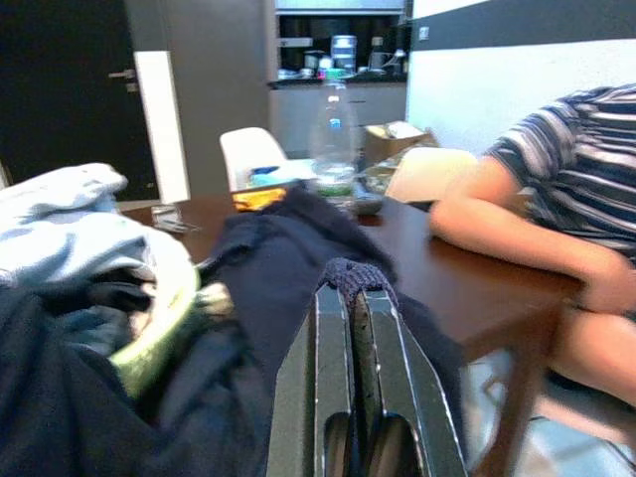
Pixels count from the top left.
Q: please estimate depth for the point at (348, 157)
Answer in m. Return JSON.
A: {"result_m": 0.735}
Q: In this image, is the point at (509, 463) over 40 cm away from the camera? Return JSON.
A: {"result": true}
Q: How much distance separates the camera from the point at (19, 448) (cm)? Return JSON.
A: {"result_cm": 19.4}
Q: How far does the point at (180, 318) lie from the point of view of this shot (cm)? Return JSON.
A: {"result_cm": 32.1}
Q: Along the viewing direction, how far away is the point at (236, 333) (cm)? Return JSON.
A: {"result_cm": 33.7}
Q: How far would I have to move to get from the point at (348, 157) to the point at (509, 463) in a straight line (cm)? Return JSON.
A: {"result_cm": 65.6}
